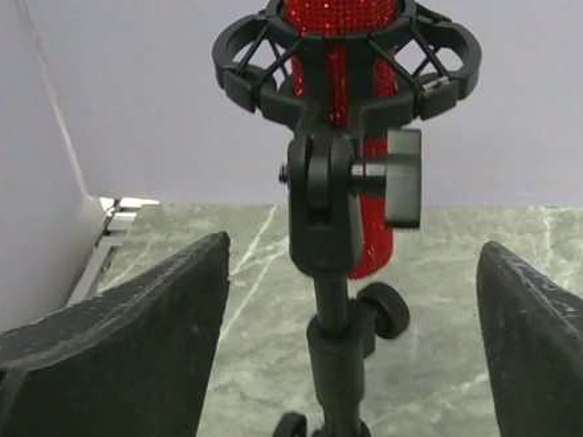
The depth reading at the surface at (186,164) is 48.9 cm.
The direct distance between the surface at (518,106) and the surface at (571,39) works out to 6.2 cm.
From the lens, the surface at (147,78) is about 44.4 cm away.
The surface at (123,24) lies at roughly 41.8 cm from the camera.
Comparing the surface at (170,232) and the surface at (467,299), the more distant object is the surface at (170,232).
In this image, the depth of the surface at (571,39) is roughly 37.1 cm.
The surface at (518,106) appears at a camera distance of 41.0 cm.
